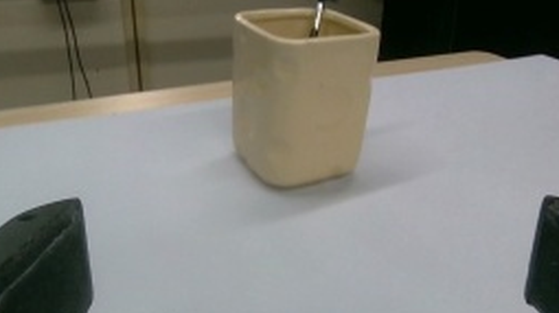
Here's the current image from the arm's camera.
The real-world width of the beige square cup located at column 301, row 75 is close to 10 cm.
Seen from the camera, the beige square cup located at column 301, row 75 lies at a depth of 29 cm.
